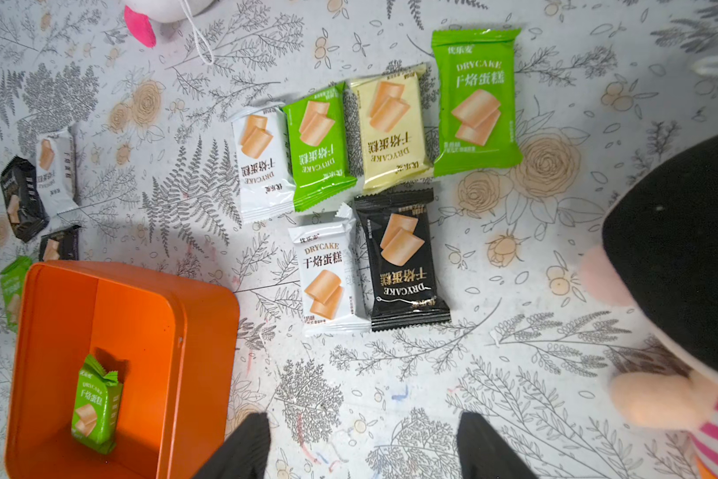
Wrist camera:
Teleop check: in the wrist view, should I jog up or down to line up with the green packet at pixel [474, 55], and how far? 112 millimetres up.
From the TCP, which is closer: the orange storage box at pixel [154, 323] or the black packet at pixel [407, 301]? The black packet.
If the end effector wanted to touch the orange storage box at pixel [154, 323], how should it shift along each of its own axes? 202 millimetres left, then 89 millimetres down, then 164 millimetres forward.
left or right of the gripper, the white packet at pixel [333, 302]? Left.
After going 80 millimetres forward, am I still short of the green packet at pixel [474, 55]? Yes.
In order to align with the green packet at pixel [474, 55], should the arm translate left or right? Right.
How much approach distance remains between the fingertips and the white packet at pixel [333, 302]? About 114 millimetres.
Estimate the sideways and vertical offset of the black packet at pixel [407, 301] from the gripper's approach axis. 28 millimetres right, then 23 millimetres down.
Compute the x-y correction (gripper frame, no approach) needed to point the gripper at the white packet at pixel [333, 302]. 23 millimetres left, then 33 millimetres down.
